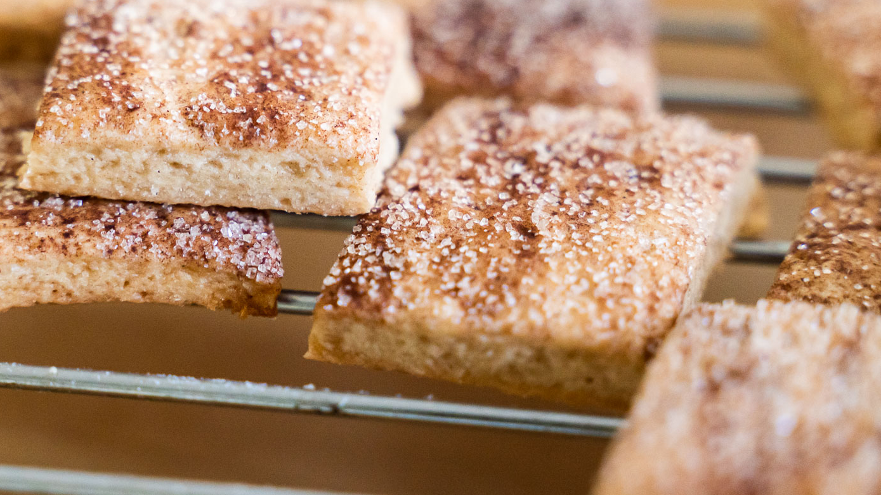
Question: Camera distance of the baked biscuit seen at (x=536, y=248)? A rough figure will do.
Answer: 157 mm.

